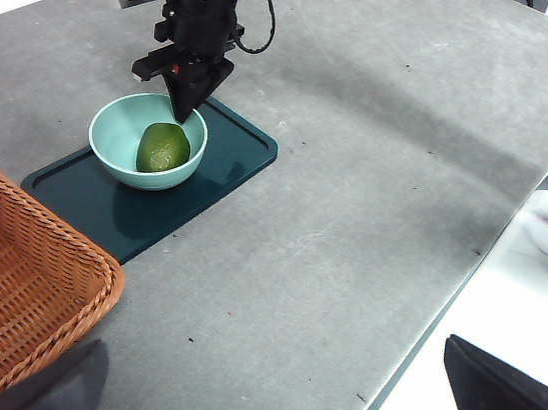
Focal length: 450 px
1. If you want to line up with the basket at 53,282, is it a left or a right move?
For the basket at 53,282, it's left.
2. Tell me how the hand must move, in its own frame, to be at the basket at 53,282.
You'd move 211 millimetres to the left, 115 millimetres down and 281 millimetres forward.
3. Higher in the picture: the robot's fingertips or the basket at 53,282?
The basket at 53,282 is higher in the picture.
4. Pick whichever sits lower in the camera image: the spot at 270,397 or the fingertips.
The spot at 270,397 is lower in the camera image.
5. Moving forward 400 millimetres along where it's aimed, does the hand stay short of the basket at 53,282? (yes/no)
No
